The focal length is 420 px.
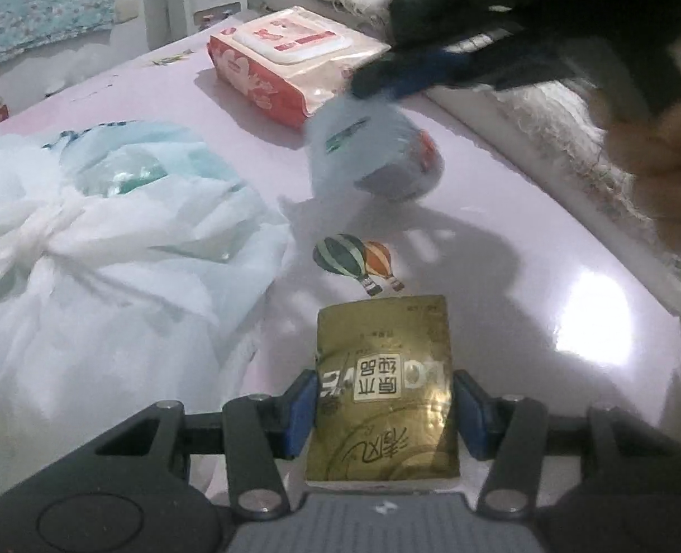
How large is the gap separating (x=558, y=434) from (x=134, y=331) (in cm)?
13.2

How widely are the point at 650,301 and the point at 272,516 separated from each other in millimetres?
263

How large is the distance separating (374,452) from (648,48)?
132 mm

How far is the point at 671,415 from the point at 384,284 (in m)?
0.18

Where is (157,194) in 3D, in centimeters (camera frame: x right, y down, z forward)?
(-7.9, -3.4, 16.3)

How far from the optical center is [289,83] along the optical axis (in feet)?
0.95

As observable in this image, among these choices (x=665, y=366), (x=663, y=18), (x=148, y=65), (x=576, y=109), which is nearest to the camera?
(x=663, y=18)

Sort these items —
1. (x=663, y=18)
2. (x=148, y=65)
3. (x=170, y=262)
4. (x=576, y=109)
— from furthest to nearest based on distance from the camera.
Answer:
(x=148, y=65), (x=576, y=109), (x=170, y=262), (x=663, y=18)

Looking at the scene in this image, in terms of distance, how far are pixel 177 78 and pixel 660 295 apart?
493 mm

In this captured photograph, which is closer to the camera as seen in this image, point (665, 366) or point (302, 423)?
point (302, 423)

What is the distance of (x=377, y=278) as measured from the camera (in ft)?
0.73

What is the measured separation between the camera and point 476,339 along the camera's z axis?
20.0cm

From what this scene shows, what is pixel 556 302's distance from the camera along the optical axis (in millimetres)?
213

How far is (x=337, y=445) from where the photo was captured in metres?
0.12

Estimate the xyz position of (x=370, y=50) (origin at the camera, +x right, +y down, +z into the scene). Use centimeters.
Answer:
(2.1, -18.9, 31.1)

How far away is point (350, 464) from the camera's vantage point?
111 mm

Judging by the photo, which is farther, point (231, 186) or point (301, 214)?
point (301, 214)

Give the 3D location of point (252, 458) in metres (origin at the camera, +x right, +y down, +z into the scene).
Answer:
(-0.017, 0.035, 0.074)

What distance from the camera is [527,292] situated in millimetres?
217

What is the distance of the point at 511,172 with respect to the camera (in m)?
0.28

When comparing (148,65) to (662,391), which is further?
(148,65)

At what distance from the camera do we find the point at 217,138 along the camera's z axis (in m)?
0.32

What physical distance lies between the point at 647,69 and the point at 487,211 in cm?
18.4
